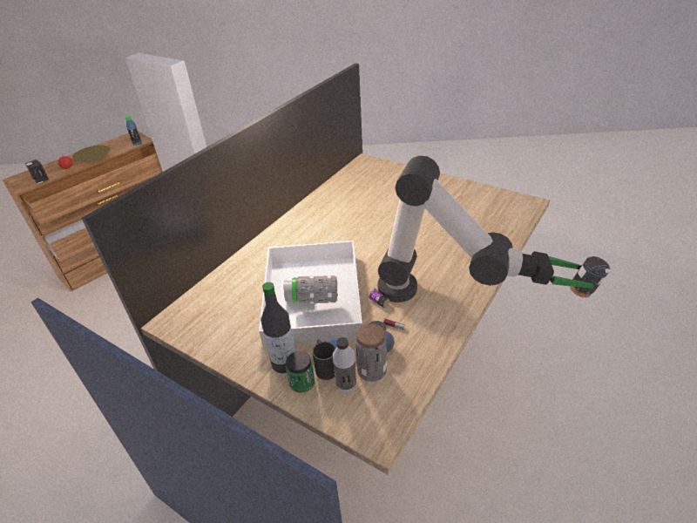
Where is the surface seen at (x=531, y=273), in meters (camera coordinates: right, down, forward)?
(0.487, 0.031, 1.312)

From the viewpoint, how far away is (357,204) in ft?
6.767

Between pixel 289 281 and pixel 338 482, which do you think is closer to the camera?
pixel 289 281

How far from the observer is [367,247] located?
183.4 centimetres

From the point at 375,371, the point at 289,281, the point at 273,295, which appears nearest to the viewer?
the point at 273,295

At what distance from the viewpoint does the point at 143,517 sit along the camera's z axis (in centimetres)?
185.8

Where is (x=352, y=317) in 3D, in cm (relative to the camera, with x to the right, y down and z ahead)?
(1.2, 17.7, 155.4)

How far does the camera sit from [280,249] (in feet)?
5.730

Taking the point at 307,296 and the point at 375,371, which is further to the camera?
the point at 307,296

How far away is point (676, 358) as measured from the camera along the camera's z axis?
2.283m

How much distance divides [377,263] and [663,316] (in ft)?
5.483

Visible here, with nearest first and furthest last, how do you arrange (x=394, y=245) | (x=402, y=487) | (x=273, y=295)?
(x=273, y=295), (x=394, y=245), (x=402, y=487)

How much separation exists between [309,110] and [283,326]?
1018mm

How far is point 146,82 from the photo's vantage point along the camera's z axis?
2.407 metres

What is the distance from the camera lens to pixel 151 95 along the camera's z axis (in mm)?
2447

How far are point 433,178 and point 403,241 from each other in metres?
0.224

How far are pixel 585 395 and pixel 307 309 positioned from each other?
53.71 inches

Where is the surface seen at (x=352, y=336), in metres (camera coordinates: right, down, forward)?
(0.012, 0.224, 1.470)

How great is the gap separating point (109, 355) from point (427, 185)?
0.877m

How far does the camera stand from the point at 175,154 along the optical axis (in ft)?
8.598

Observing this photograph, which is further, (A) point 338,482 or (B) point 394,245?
(A) point 338,482

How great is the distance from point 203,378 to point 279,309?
0.816m

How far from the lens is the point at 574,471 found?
190.3 centimetres
